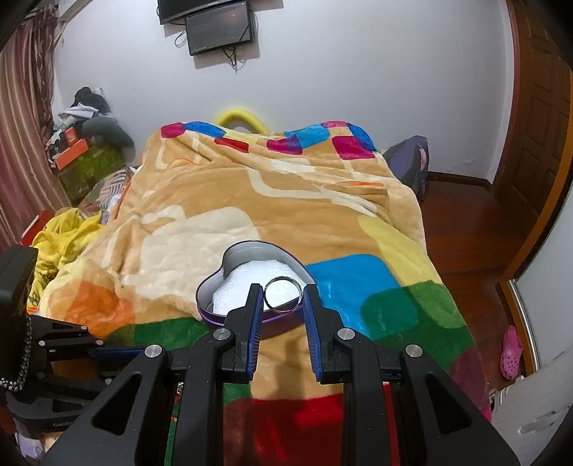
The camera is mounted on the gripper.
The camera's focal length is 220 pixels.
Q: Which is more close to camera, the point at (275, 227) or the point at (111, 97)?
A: The point at (275, 227).
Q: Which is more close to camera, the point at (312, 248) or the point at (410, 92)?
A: The point at (312, 248).
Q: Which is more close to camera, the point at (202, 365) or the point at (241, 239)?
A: The point at (202, 365).
